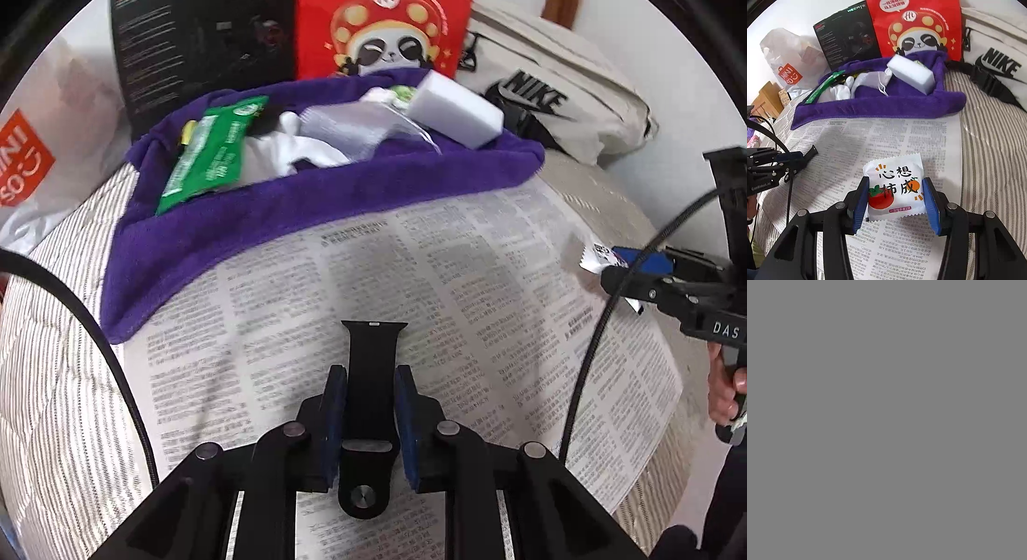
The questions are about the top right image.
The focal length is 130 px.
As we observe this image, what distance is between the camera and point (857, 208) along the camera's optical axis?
0.238ft

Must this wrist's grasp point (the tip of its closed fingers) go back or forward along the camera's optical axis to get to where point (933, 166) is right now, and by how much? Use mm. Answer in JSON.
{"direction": "forward", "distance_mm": 19}

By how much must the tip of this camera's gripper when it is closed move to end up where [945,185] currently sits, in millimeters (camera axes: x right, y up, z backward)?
(54, -6, -2)

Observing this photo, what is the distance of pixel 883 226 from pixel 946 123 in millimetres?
160

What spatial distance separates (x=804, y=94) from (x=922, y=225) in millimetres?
564

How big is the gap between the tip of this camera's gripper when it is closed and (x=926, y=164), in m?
0.05

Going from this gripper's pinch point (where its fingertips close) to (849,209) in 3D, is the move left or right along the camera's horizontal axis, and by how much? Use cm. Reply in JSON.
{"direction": "left", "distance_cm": 3.3}

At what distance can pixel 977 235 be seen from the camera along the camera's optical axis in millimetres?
50

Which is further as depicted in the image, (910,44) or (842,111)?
(910,44)

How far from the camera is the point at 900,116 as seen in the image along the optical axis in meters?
0.21

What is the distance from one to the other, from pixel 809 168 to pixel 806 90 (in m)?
0.39

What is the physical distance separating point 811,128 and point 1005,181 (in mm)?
362

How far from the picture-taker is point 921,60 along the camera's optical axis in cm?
28.7

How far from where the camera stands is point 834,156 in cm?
19.4

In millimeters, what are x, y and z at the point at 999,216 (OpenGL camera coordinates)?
(122, -83, -87)

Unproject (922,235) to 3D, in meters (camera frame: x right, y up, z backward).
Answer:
(0.034, -0.093, -0.101)

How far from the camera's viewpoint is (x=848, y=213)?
0.07 meters

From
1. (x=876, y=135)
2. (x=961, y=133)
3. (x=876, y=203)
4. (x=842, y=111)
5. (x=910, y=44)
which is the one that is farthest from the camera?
(x=910, y=44)

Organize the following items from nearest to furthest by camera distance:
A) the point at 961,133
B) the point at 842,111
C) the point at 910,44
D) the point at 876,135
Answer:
1. the point at 961,133
2. the point at 876,135
3. the point at 842,111
4. the point at 910,44

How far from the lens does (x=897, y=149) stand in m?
0.17

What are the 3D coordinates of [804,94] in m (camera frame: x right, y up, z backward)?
(-0.335, 0.187, -0.439)

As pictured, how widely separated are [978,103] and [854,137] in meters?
0.23

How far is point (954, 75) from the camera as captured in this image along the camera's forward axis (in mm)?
270

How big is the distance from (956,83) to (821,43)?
0.44 metres

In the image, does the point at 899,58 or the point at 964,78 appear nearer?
the point at 899,58

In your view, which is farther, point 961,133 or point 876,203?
point 961,133

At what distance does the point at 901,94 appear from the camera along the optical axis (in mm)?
243
